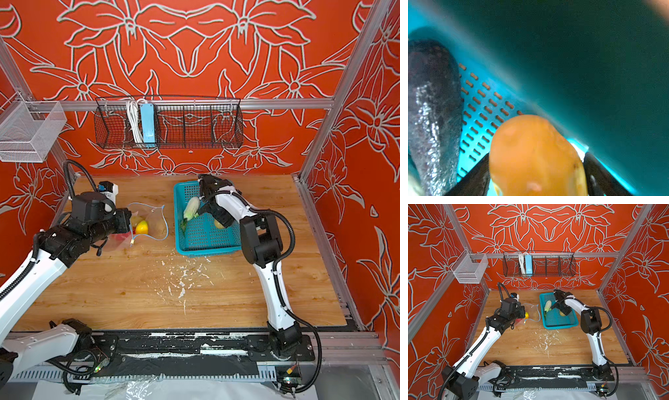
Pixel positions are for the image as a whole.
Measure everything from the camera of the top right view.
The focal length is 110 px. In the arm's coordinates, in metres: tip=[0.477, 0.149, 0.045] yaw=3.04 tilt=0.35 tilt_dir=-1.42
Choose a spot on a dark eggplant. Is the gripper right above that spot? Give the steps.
Dark eggplant: pixel (428, 101)
Spot straight below the gripper: (537, 157)
Error right in the picture ≈ -0.078 m
Error up in the picture ≈ 0.047 m
Picture right, in the arm's axes = (cos(yaw), sin(yaw)) = (cos(3.04), sin(3.04)) = (-0.995, 0.101)
Picture up, in the arm's axes = (-sin(yaw), cos(yaw)) = (-0.101, -0.995)
Move = error right · picture right + error up · picture up = -0.078 · (-0.995, 0.101) + 0.047 · (-0.101, -0.995) = (0.073, -0.055) m
Target = tip + move = (0.477, 0.149) + (0.073, -0.055) = (0.550, 0.094) m
Length of the move = √(0.073² + (-0.055)²) = 0.091 m
Lined up (within 0.02 m)? 0.091 ≥ 0.02, so no
